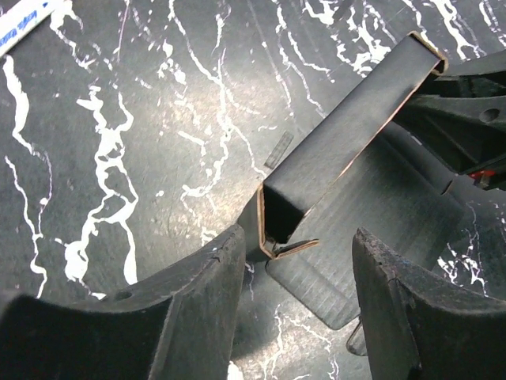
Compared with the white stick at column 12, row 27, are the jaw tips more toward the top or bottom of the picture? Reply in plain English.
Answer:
The jaw tips are closer to the bottom edge than the white stick at column 12, row 27.
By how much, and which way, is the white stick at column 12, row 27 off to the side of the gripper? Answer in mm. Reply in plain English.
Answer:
To be in line with the white stick at column 12, row 27, the fingertips should slide 168 mm left.
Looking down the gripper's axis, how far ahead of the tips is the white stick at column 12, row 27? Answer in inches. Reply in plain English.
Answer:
In the gripper's forward direction, the gap from the tips to the white stick at column 12, row 27 measures 4.7 in.
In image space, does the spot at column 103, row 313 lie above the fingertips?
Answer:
No.
